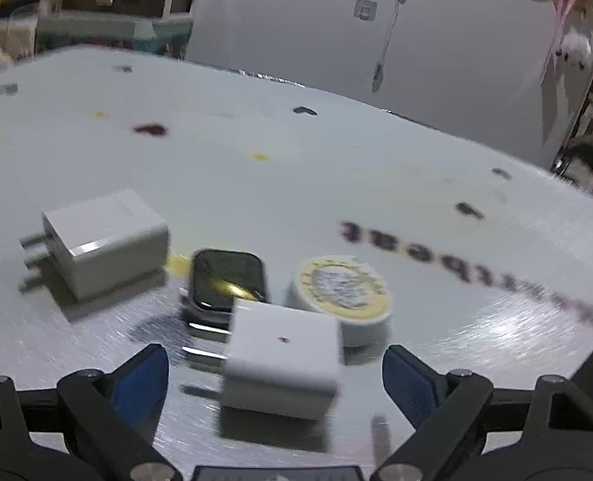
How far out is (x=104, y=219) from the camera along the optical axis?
18.2 centimetres

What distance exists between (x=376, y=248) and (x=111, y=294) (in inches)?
6.40

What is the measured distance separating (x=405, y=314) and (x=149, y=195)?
0.566 feet

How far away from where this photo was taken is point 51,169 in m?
0.258

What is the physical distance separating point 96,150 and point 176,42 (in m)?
0.877

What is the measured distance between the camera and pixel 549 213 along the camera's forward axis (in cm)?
41.3

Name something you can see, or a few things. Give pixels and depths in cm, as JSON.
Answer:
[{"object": "white cube-shaped plastic plug charger", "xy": [282, 364], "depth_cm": 14.0}, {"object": "pale grey table", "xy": [52, 159], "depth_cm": 26.9}]

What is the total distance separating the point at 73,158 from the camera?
0.909 feet

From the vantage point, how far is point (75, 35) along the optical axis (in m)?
0.836

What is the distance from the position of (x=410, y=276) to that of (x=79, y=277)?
184 mm

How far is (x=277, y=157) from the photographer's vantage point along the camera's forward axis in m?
0.347

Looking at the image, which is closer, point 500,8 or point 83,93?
point 83,93

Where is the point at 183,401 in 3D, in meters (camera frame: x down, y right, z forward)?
(0.061, -0.042, 0.147)

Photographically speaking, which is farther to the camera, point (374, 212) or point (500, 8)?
point (500, 8)

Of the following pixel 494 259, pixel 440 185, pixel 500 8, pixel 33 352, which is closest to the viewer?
pixel 33 352

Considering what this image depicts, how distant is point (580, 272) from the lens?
318 mm

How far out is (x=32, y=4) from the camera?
92.9cm

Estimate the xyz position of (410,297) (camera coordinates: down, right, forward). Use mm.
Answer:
(32, 65, 234)
